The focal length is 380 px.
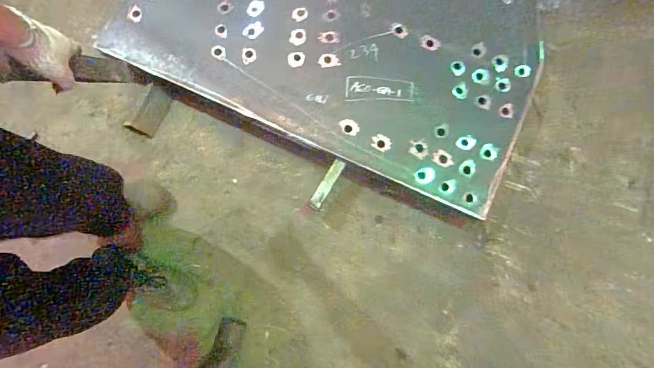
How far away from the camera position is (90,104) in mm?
1177

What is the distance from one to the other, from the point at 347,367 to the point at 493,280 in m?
0.48

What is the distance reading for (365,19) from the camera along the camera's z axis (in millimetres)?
1137

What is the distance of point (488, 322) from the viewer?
1069mm

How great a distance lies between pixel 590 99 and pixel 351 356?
1085 mm

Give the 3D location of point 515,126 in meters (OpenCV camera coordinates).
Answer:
(0.524, -0.161, 1.059)

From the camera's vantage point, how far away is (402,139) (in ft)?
3.45

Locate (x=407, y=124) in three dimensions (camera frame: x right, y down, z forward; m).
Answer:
(0.224, -0.165, 1.063)

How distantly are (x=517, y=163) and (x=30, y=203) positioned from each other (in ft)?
3.90

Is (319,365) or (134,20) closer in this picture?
(319,365)

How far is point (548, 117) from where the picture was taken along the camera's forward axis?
1.20 m

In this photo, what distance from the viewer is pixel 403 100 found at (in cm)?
108.6

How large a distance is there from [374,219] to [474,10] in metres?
0.72

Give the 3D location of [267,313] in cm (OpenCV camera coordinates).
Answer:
(-16.5, 36.1, 106.4)

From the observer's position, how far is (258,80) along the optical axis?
43.54 inches

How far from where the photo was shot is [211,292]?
106.9 centimetres

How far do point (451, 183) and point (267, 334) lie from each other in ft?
2.13

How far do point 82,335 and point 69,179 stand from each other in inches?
21.70

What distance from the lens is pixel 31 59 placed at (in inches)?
20.93

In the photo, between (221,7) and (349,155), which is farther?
(221,7)
